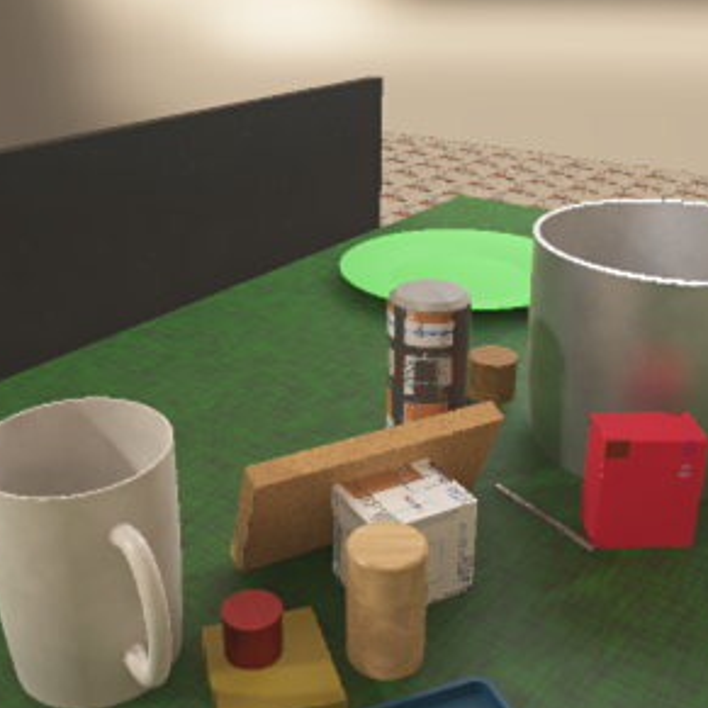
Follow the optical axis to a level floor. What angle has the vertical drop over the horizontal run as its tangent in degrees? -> 25 deg
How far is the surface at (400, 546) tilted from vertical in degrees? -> 90 deg
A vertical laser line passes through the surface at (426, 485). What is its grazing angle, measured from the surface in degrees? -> 90 deg
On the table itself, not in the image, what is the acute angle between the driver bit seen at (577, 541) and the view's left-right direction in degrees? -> 55 deg
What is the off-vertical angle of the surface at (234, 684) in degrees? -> 90 deg
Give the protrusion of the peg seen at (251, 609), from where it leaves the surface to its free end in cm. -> 2.5 cm
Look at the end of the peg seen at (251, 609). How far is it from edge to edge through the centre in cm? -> 3.0 cm
